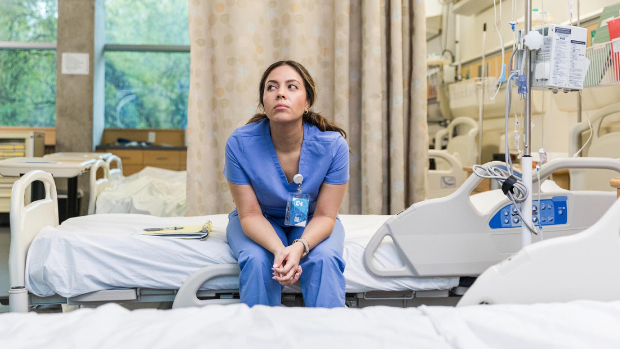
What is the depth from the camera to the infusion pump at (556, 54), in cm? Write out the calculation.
Edges: (556, 24), (556, 92)
Real size across the line of sight ≈ 20.8 cm
Size in the image = 92 − 24 = 68 px
Focal length ≈ 530 px
Depth = focal length × real size ÷ size in the image = 530 × 20.8 ÷ 68 = 162.1 cm
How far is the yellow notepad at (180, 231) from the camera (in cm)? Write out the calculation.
Edges: (141, 234), (211, 225)
Real size across the line of sight ≈ 26.6 cm
Size in the image = √((211 − 141)² + (234 − 225)²) = 71 px
Depth = focal length × real size ÷ size in the image = 530 × 26.6 ÷ 71 = 198.6 cm
